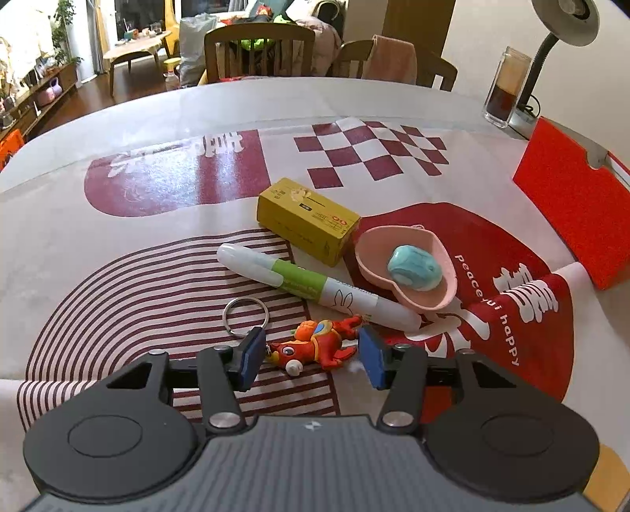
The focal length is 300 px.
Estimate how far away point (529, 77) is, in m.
0.447
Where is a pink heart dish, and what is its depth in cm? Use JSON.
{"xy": [375, 246], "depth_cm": 20.7}
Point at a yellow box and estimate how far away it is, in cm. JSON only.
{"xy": [300, 216], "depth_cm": 20.0}
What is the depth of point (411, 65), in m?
0.800
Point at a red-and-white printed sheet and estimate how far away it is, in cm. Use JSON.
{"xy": [110, 271], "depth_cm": 19.1}
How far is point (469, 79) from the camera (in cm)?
82.3
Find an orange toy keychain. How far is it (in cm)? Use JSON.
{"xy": [318, 340], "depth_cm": 15.3}
